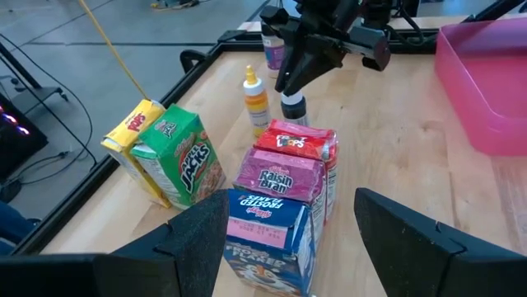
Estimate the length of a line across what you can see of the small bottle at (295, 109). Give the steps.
Physical size ≈ 3.0 cm
Edges: (282, 111), (305, 108)
Apparent size = √((305 − 282)² + (111 − 108)²) = 23 px
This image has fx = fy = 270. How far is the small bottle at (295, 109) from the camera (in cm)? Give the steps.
Distance = focal length × physical size ÷ apparent size = 270 × 3.0 ÷ 23 = 35.2 cm
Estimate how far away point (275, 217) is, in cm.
18.6
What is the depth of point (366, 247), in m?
0.10
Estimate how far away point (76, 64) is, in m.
3.18
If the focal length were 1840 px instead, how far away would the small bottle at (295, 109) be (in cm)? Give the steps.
Distance = focal length × physical size ÷ apparent size = 1840 × 3.0 ÷ 23 = 240.0 cm
